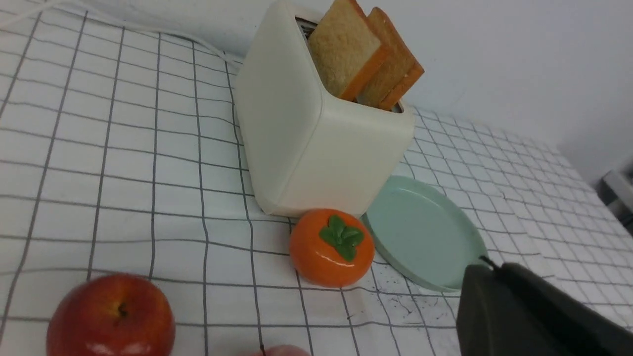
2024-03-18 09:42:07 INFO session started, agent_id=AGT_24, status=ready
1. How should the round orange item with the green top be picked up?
Grip it gently around its sides so it isn't squashed or marked.
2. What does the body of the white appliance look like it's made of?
It looks like smooth, hard plastic.
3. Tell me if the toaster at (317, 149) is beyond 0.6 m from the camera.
Nope
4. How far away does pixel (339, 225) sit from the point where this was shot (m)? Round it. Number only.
0.45
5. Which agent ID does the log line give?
AGT_24
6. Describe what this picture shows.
A white toaster holding two slices of bread stands on a white tiled surface with a pale green plate, a round orange item with a green top, and a red apple-like item, with a dark gripper at the right edge.
